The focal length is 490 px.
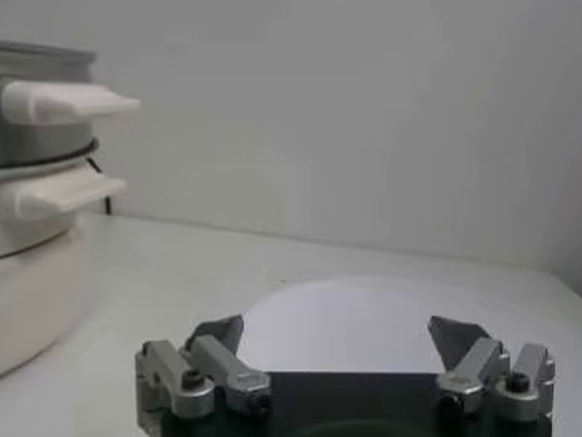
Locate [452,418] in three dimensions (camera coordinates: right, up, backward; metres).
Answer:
(0.047, -0.058, -0.141)

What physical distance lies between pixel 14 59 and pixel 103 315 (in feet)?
0.773

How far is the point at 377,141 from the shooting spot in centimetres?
64.2

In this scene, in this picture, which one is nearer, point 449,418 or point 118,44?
point 449,418

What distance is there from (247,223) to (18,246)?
387mm

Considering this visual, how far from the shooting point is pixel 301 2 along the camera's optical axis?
607 mm

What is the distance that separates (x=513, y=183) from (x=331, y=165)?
245mm

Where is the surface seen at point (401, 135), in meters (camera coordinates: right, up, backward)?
(0.146, 0.109, -0.637)

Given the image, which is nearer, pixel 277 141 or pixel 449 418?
pixel 449 418

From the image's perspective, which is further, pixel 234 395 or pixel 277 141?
pixel 277 141

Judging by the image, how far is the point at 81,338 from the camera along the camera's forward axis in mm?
404

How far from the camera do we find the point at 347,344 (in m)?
0.424

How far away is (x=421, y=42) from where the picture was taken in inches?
23.69

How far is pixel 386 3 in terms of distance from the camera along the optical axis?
594 mm

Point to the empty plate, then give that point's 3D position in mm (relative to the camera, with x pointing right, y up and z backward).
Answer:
(347, 329), at (52, -101, -444)

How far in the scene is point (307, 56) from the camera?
2.043 ft

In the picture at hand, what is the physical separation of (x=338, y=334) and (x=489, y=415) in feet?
0.969

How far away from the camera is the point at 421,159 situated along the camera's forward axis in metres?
0.642
